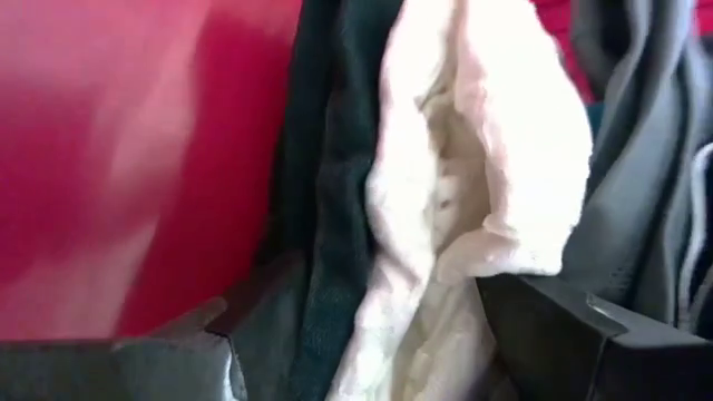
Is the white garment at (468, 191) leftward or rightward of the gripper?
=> right
